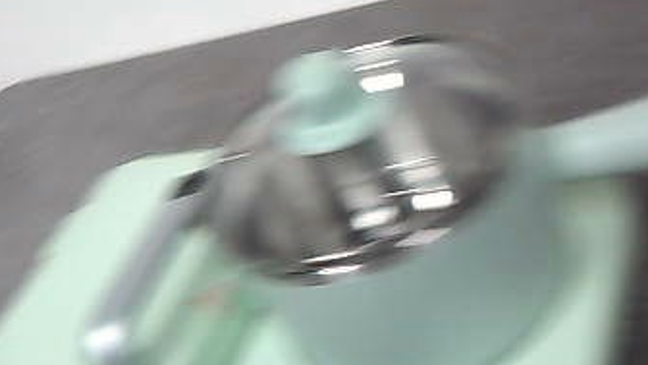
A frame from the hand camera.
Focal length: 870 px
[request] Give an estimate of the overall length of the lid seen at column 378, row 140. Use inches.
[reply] 5.7 in
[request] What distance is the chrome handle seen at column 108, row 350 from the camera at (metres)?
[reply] 0.414 m
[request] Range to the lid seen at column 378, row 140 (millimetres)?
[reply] 379 mm
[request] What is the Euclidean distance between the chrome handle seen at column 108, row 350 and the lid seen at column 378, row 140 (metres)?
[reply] 0.161 m
